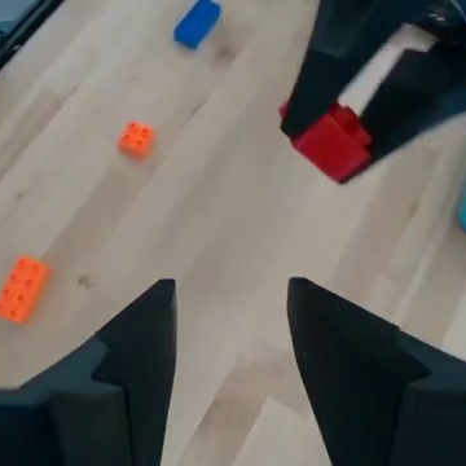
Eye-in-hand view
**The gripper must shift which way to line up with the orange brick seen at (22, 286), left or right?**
Left.

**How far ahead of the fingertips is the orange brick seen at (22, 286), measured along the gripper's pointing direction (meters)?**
0.286 m.

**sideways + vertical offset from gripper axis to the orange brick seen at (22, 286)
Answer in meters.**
Left: 0.184 m; down: 0.147 m.

